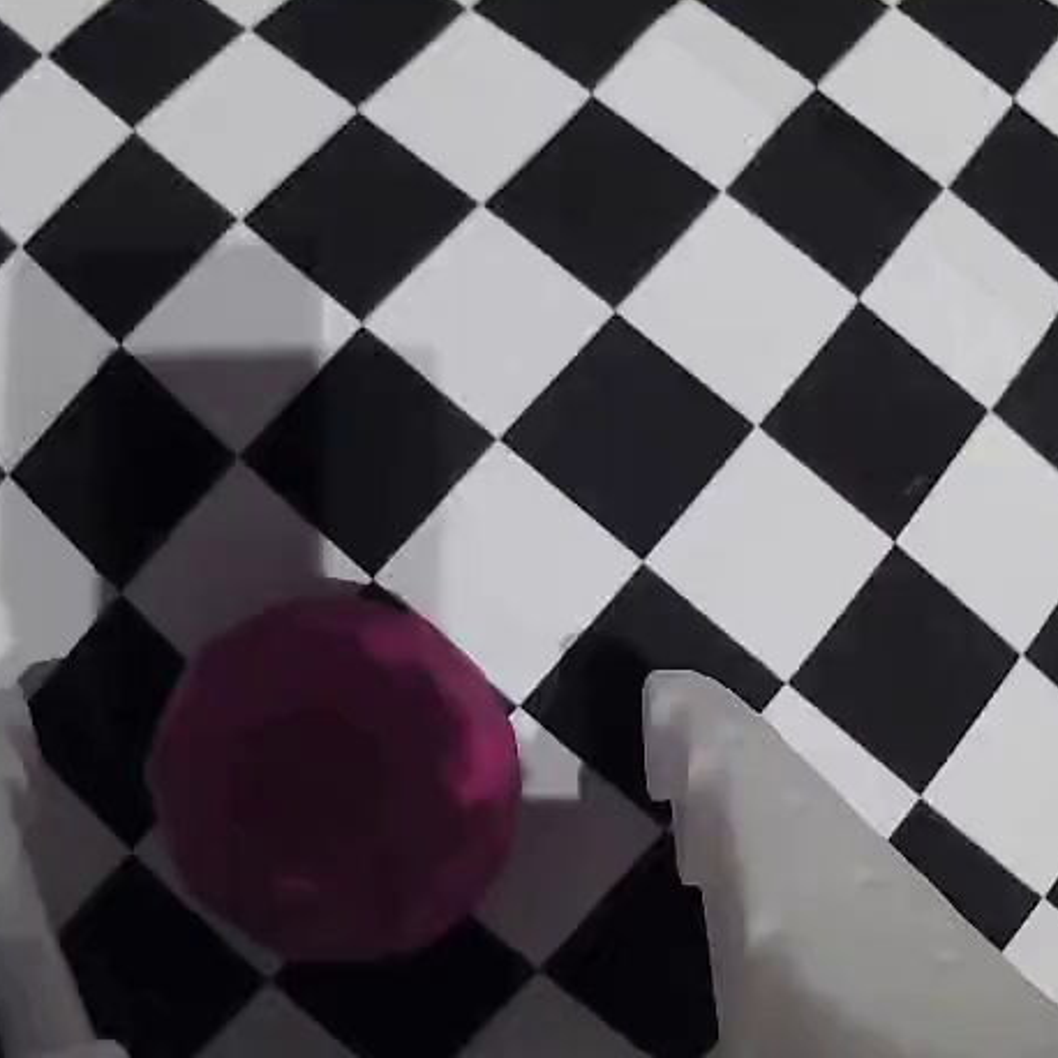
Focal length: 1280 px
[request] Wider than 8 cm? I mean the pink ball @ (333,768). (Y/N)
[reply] N
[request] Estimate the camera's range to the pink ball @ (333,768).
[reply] about 10.0 cm
